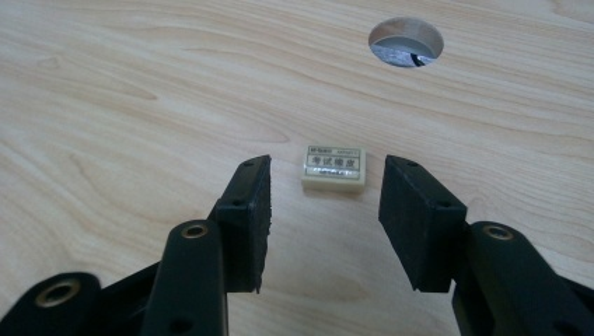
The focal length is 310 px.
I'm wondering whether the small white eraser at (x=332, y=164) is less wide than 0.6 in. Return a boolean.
false

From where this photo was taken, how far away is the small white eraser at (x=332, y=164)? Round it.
The camera is 16 cm from the small white eraser at (x=332, y=164).

